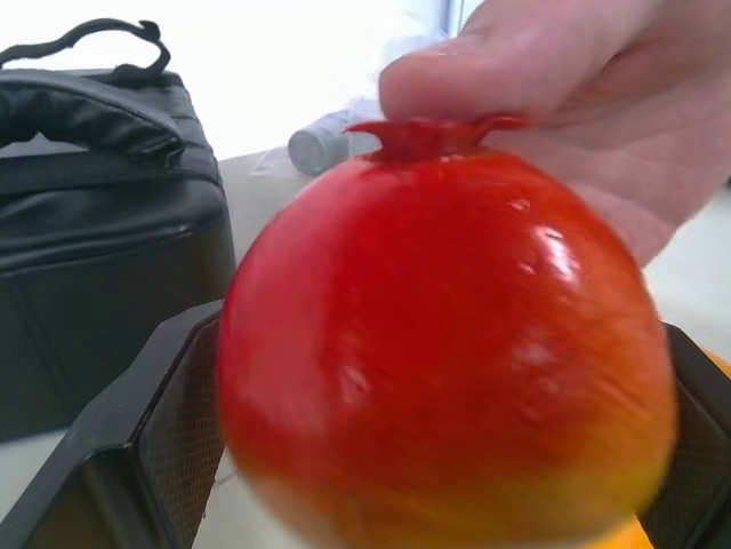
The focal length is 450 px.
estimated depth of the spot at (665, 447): 64mm.
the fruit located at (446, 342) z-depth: 56mm.
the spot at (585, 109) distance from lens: 105mm.
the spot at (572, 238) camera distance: 61mm.
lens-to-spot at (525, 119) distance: 77mm.
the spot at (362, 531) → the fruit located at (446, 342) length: 28mm.
